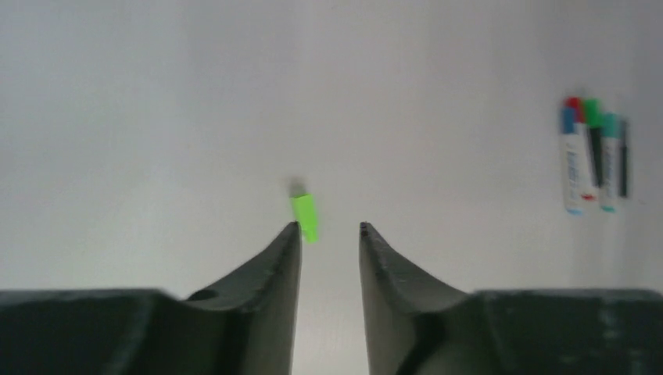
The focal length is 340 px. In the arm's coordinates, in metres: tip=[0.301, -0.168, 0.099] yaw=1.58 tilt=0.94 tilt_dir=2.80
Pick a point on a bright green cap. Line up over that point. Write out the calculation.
Bright green cap: pixel (302, 202)
Going straight down, the gripper lands at: (271, 211)
Error right in the picture ≈ 0.020 m
Error up in the picture ≈ 0.006 m
Picture right, in the arm's axes = (cos(yaw), sin(yaw)) = (cos(1.58), sin(1.58)) = (-0.009, 1.000)
Picture up, in the arm's axes = (-sin(yaw), cos(yaw)) = (-1.000, -0.009)
Move = error right × picture right + error up × picture up = 0.020 × (-0.009, 1.000) + 0.006 × (-1.000, -0.009) = (-0.006, 0.020) m
Target = tip + move = (0.301, -0.168) + (-0.006, 0.020) = (0.295, -0.148) m
Distance to move = √((-0.006)² + 0.020²) = 0.021 m
Lined up to begin with (within 0.02 m)? 0.021 ≥ 0.02, so no
